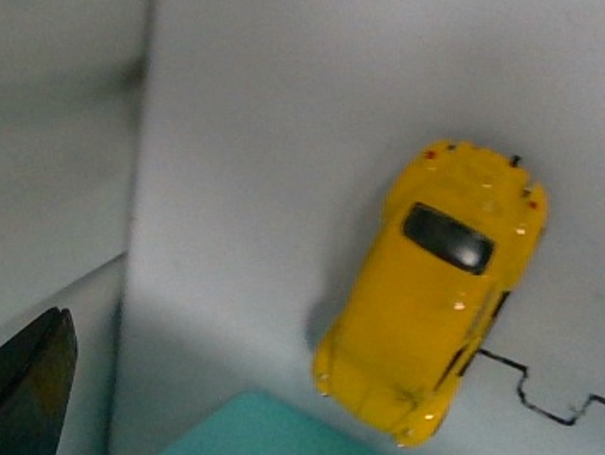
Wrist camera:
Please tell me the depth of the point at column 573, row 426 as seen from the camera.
roughly 23.2 cm
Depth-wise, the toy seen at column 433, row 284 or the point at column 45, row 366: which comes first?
the point at column 45, row 366
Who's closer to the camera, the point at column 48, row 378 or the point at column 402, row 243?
the point at column 48, row 378
